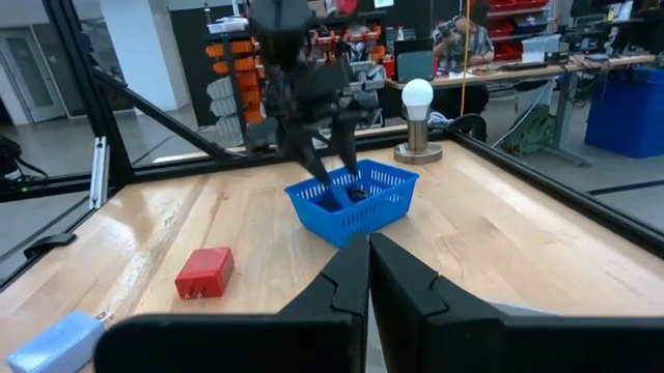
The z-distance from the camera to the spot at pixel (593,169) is 226.7 cm.
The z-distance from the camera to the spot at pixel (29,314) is 35.5 cm.
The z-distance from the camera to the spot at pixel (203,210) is 55.1 cm.
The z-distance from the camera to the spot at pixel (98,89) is 63.2 cm.
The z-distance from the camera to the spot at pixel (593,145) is 266.2 cm.
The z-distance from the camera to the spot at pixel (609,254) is 34.6 cm.
